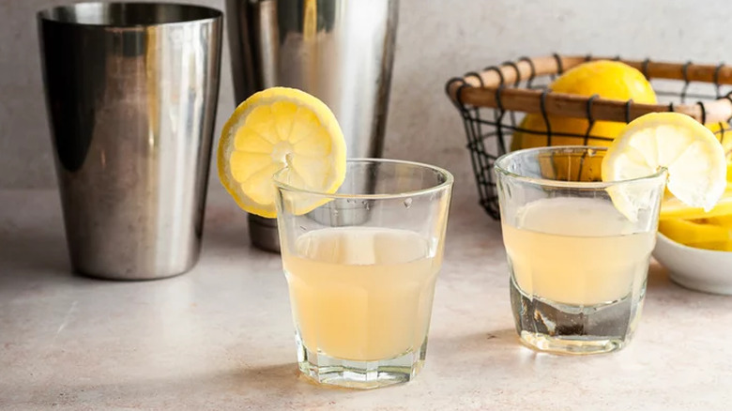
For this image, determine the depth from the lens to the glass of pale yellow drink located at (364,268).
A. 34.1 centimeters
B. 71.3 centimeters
B
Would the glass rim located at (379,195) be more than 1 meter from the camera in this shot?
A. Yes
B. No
B
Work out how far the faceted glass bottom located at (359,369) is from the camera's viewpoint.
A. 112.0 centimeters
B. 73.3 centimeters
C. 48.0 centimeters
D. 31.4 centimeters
B
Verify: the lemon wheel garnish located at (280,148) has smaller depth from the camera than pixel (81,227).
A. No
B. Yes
B
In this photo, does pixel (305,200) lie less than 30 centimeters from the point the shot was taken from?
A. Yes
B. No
B
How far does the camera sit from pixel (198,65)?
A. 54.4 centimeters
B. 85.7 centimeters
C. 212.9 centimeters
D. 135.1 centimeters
B
